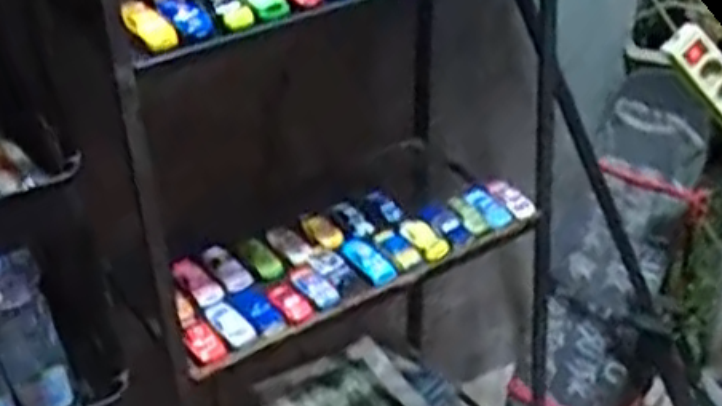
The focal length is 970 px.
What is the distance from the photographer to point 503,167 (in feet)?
5.138

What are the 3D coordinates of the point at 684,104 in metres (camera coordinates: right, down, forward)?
(0.562, -0.171, 1.695)

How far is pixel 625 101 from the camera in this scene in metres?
1.704

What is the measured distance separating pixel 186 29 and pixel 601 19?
2.773 feet

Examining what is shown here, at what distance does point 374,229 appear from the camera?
1.284 metres

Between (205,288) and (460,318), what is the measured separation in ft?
2.214

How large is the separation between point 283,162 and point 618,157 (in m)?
0.636

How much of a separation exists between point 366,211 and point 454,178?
29.6 centimetres

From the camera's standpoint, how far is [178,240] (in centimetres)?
146.3

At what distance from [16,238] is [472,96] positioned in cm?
79.2

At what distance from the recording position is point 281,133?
144.3 centimetres

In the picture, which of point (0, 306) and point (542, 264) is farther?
point (542, 264)

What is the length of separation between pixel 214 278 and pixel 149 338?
119 mm

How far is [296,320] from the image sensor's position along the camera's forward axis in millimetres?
1152

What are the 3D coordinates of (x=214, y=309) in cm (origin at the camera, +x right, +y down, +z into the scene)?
(-17.8, 12.9, 117.5)

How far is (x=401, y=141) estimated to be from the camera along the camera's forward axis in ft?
4.974

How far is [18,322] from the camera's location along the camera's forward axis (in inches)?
40.60

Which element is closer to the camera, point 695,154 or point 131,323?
point 131,323

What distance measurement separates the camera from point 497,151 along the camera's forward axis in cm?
156.1

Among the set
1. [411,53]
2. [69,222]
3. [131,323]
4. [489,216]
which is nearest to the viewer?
[69,222]

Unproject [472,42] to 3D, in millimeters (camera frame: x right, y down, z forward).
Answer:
(164, -237, 1437)

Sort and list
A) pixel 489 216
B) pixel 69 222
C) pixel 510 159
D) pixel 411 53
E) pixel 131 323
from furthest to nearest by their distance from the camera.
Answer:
1. pixel 510 159
2. pixel 411 53
3. pixel 489 216
4. pixel 131 323
5. pixel 69 222

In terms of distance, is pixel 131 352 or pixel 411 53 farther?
pixel 411 53
